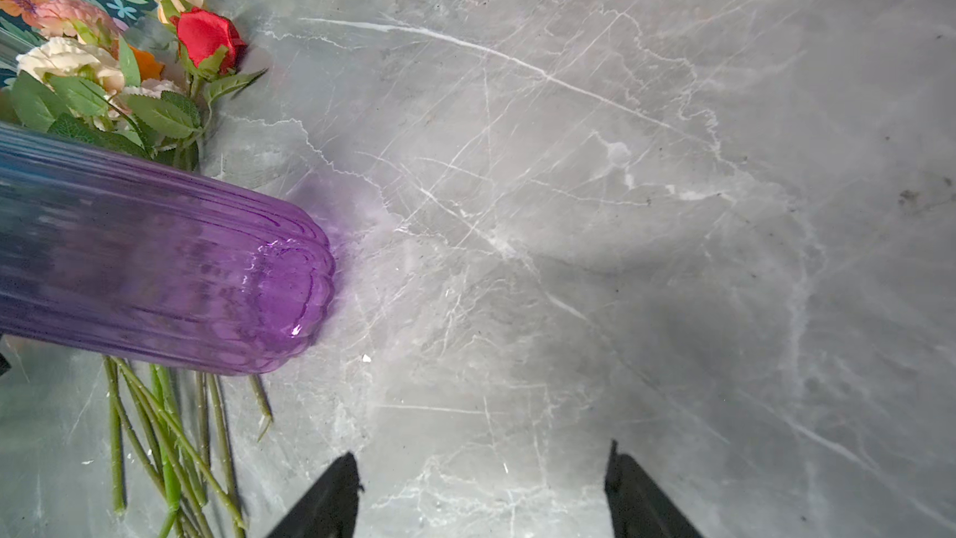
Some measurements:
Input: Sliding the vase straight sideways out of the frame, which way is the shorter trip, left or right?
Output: Left.
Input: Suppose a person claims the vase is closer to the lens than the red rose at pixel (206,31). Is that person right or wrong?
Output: Right.
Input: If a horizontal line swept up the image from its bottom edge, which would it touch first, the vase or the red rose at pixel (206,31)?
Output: The vase.
